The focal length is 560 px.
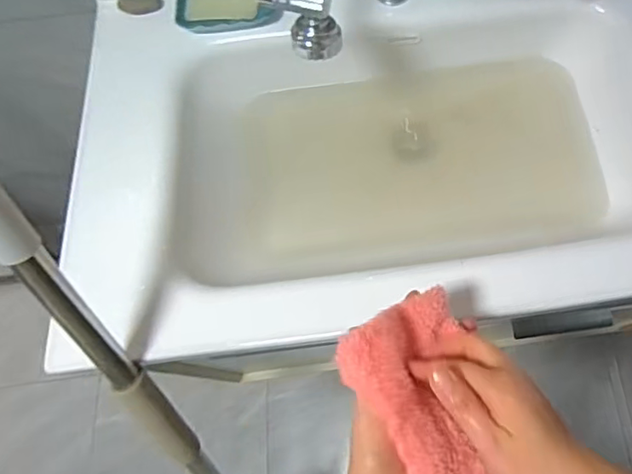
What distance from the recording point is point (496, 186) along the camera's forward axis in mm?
742

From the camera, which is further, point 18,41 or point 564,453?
point 18,41

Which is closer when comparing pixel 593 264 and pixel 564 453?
pixel 564 453

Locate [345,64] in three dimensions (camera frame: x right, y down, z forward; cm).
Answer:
(4.3, -24.1, 75.4)

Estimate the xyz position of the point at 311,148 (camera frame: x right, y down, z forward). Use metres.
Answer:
(-0.001, -0.127, 0.792)

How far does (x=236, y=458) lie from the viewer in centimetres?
134.1

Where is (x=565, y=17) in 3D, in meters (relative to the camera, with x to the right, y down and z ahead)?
(0.325, -0.286, 0.646)

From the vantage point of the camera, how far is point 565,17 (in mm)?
646

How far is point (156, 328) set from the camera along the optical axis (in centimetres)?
64.5

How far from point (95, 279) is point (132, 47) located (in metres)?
0.286

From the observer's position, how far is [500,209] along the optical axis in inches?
29.24

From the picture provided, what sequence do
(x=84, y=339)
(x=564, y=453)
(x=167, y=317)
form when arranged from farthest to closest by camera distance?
(x=167, y=317), (x=84, y=339), (x=564, y=453)

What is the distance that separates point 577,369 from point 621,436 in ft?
0.531

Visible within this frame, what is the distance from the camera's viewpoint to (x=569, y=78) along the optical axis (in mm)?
672

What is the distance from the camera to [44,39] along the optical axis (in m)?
1.235

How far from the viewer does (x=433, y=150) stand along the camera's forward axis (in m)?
0.768

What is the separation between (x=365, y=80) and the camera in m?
0.763

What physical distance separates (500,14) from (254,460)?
1083mm

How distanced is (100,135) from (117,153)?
0.029 m

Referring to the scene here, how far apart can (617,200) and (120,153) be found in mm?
626

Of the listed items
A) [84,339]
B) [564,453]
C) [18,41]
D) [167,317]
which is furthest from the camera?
[18,41]

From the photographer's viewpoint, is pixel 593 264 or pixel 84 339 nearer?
pixel 84 339

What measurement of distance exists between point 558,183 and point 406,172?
213mm
